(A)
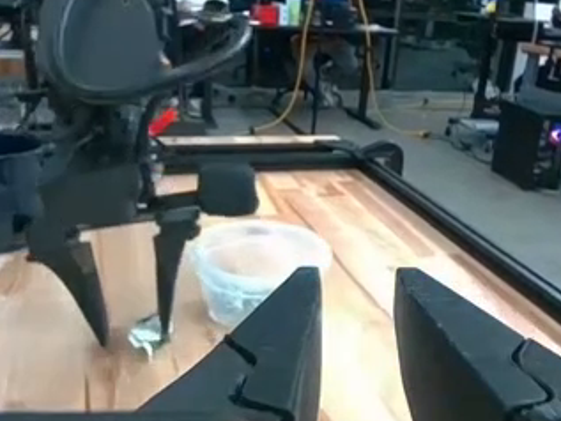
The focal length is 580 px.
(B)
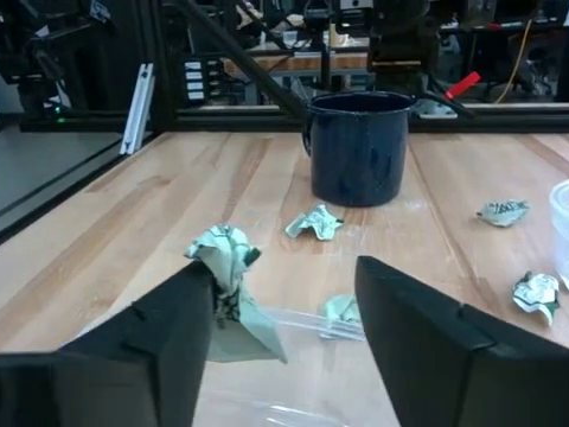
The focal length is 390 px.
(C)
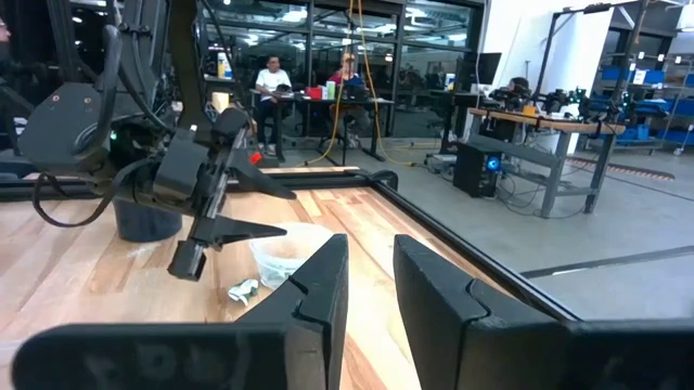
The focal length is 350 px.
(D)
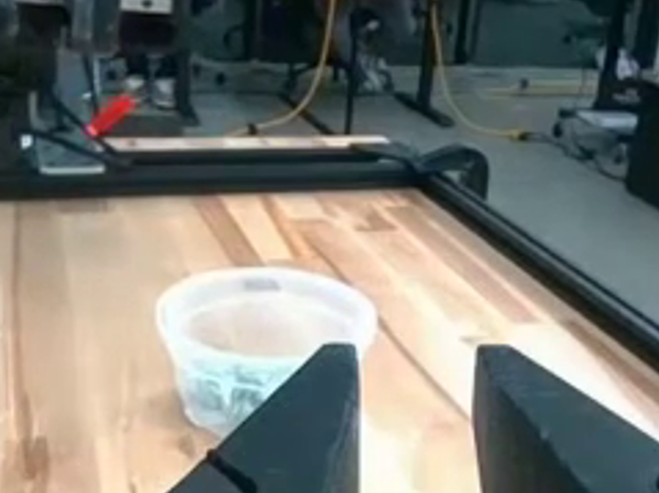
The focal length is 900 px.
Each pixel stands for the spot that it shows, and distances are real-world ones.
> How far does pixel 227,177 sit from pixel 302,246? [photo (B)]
0.5 feet
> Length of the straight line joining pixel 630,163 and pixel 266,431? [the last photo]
11.8 feet
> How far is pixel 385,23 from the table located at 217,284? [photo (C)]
15.4 feet
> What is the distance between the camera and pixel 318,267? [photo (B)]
0.9 feet
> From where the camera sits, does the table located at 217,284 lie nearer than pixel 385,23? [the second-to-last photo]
yes
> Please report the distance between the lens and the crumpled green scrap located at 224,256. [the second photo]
0.3 feet
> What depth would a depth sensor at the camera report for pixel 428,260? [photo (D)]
2.1 feet
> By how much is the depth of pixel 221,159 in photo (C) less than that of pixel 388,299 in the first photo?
0.4 feet
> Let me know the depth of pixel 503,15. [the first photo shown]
11.6 feet
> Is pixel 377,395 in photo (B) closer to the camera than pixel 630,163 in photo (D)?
yes
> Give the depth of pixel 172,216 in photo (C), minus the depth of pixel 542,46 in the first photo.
-8.3 feet
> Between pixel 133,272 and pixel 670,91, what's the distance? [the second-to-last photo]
21.5 feet
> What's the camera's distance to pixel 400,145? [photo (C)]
15.7 feet
